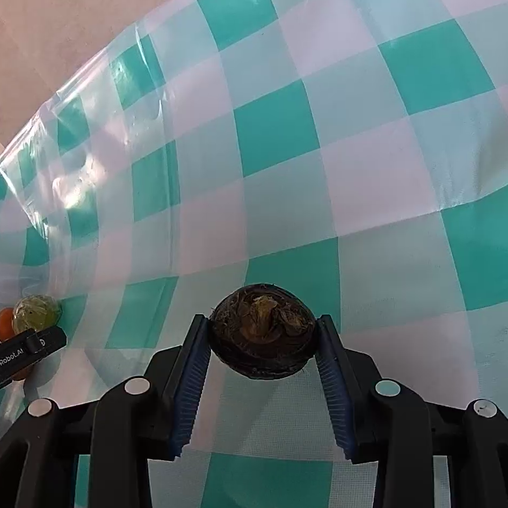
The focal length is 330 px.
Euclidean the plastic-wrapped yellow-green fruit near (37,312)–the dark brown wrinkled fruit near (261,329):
273 millimeters
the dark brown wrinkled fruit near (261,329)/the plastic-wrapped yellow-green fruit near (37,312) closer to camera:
the dark brown wrinkled fruit
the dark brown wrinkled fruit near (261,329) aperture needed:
37 millimeters
